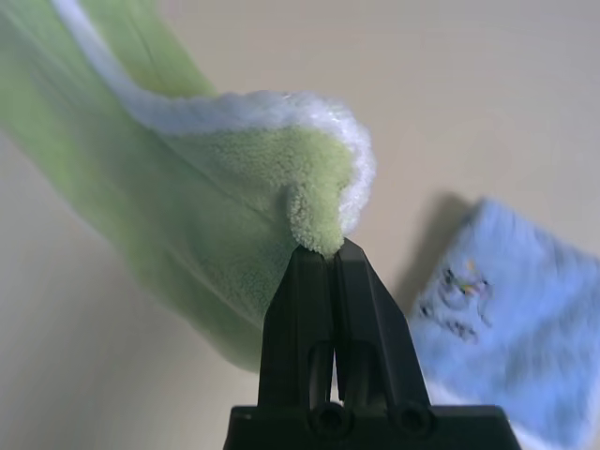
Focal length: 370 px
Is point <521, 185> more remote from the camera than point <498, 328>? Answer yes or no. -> yes
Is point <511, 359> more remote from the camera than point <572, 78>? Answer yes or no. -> no
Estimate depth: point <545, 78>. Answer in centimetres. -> It's about 33.3 cm away.
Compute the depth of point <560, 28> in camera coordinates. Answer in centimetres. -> Its depth is about 35.4 cm.
